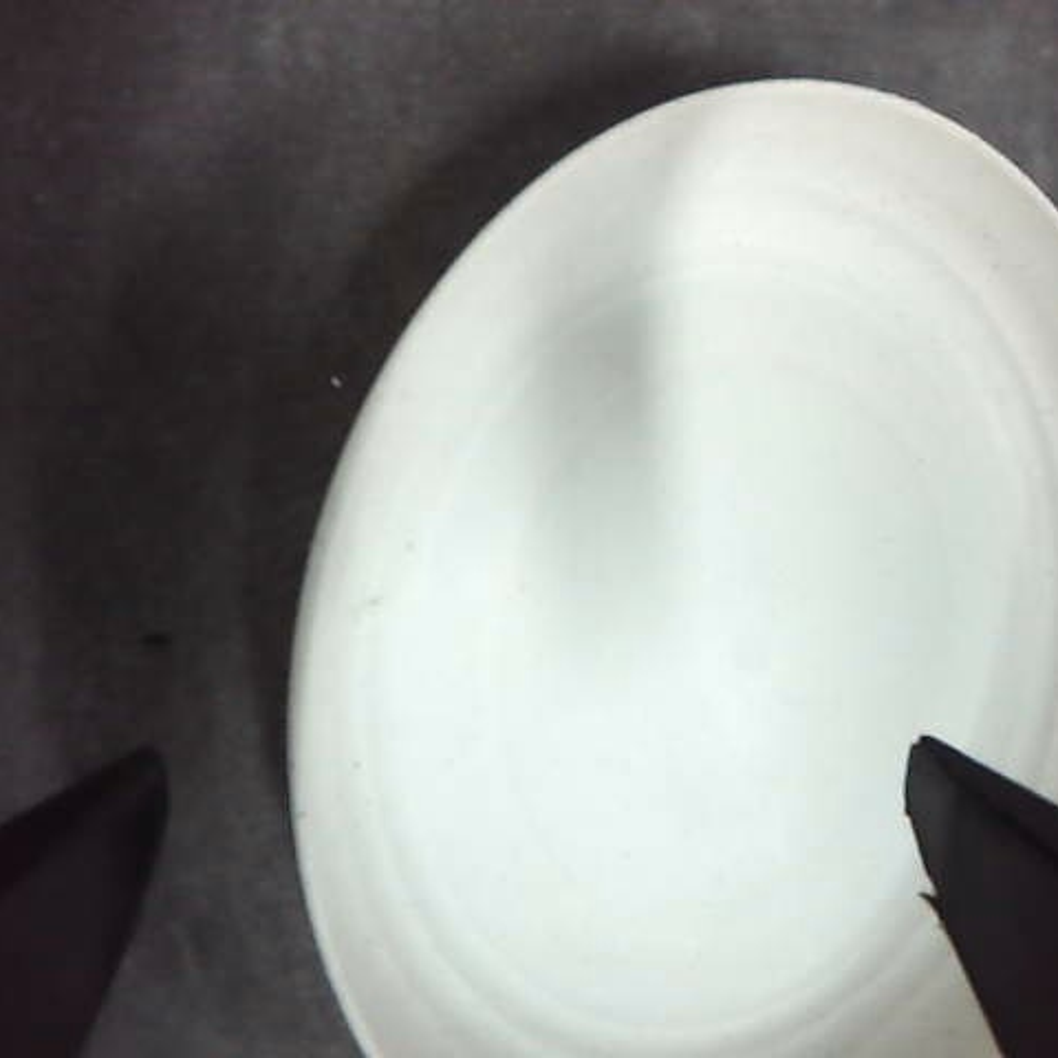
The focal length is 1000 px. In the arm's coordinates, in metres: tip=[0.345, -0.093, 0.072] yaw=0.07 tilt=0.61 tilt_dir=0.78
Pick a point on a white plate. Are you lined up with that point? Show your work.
White plate: pixel (732, 596)
Where the gripper would land, going straight down: (408, 713)
Gap right in the picture ≈ 0.068 m
Gap up in the picture ≈ 0.018 m
Picture right, in the arm's axes = (cos(yaw), sin(yaw)) = (cos(0.07), sin(0.07)) = (0.998, 0.070)
Picture up, in the arm's axes = (-sin(yaw), cos(yaw)) = (-0.070, 0.998)
Move = gap right * picture right + gap up * picture up = 0.068 * (0.998, 0.070) + 0.018 * (-0.070, 0.998) = (0.067, 0.023) m
Goal = tip + move = (0.345, -0.093) + (0.067, 0.023) = (0.412, -0.070) m
Distance to move = sqrt(0.067^2 + 0.023^2) = 0.071 m
Lined up (within 0.02 m)? 0.071 >= 0.02, so no
